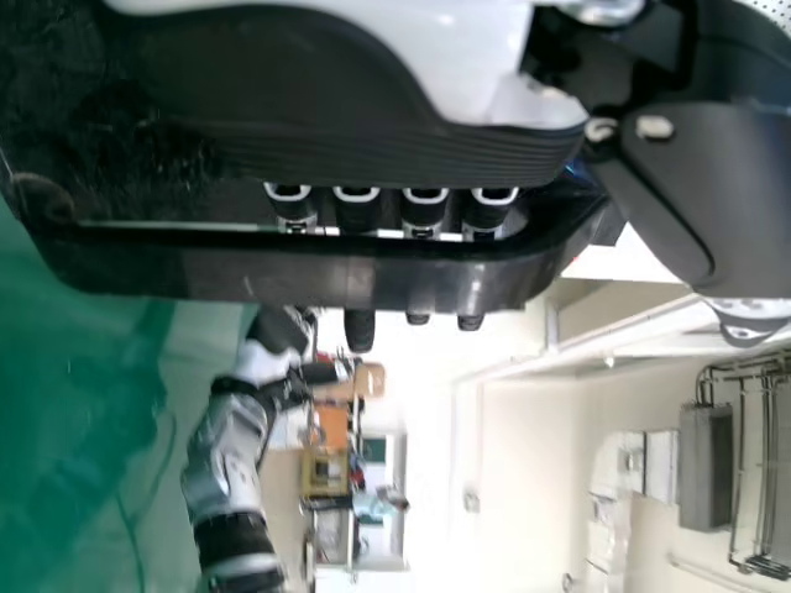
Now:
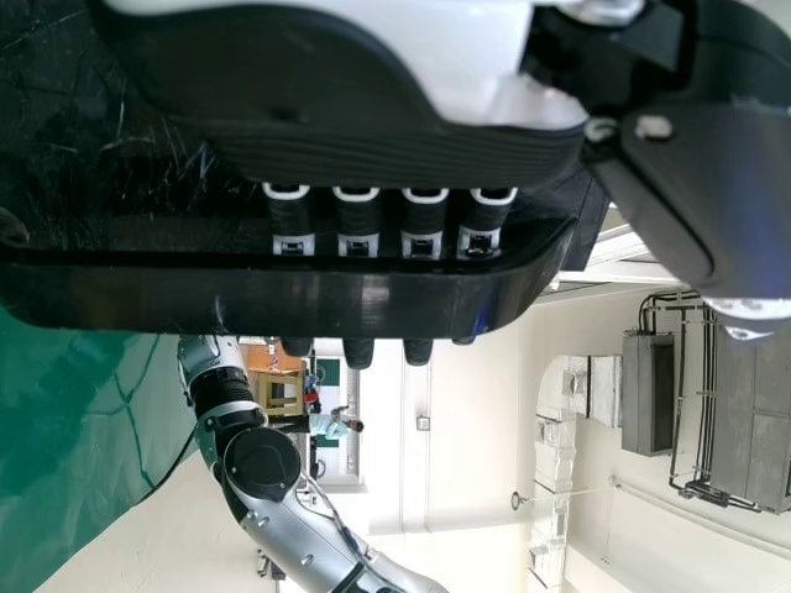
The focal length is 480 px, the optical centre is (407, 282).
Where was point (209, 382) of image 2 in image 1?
[224, 522]
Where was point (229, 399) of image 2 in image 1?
[246, 546]
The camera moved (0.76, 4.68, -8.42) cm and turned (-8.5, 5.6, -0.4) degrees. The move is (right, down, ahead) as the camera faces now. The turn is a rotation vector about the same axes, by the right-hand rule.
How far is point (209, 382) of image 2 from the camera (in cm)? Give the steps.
In image 1: (224, 522)
Lens distortion: too large to triangulate
Depth ~ 44.1 cm
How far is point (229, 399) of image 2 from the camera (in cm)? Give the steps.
In image 1: (246, 546)
Lens distortion: too large to triangulate
Depth ~ 43.1 cm
